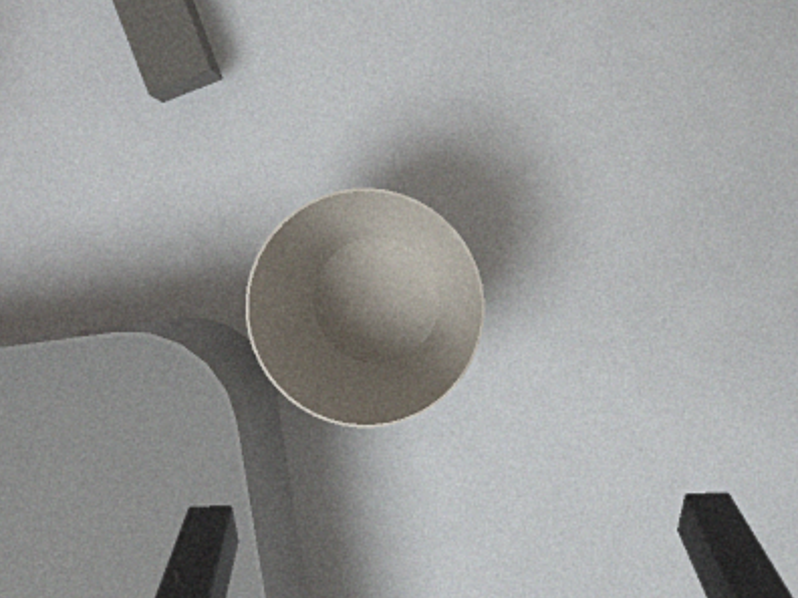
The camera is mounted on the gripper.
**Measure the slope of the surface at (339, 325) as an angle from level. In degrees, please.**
0°

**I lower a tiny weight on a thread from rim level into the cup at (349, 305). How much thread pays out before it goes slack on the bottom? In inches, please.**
2.3 inches

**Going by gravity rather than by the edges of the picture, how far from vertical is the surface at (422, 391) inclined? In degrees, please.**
9°

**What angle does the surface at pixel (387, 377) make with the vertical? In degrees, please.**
21°

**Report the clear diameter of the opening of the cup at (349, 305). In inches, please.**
3.1 inches

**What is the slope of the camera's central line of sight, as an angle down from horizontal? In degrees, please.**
86°

